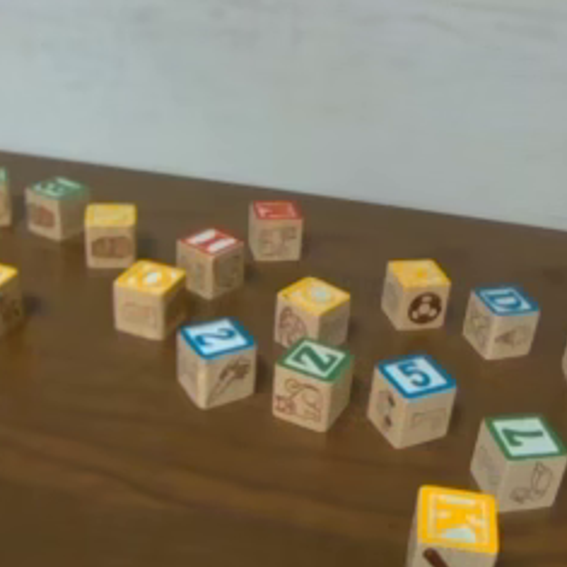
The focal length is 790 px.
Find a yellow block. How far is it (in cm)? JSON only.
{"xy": [459, 527], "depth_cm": 28.9}
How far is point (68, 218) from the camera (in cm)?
50.6
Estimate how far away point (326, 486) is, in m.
0.344
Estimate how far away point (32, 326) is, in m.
0.427
